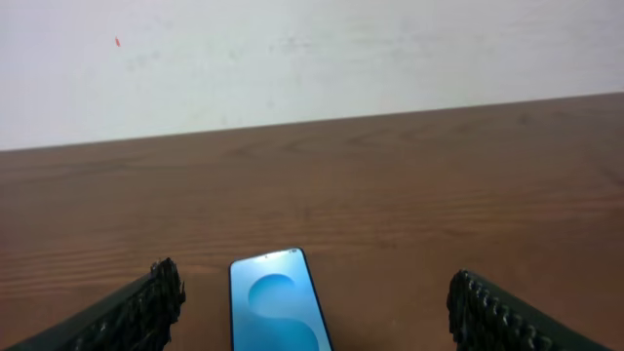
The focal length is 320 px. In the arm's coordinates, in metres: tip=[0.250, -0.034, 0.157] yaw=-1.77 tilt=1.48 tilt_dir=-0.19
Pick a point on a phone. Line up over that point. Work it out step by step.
Phone: at (276, 313)
Where the gripper would land: below the picture
Offset right in the picture ≈ -0.035 m
Offset up in the picture ≈ 0.098 m
Picture right, in the arm's axes = (cos(yaw), sin(yaw)) = (cos(-1.77), sin(-1.77)) = (-0.198, -0.980)
Picture up, in the arm's axes = (-sin(yaw), cos(yaw)) = (0.980, -0.198)
Move = offset right · picture right + offset up · picture up = -0.035 · (-0.198, -0.980) + 0.098 · (0.980, -0.198) = (0.103, 0.015) m
Target = tip + move = (0.250, -0.034) + (0.103, 0.015) = (0.353, -0.019) m
Length of the move = √(0.103² + 0.015²) = 0.104 m
Lined up before moving (within 0.02 m)? 0.104 ≥ 0.02, so no
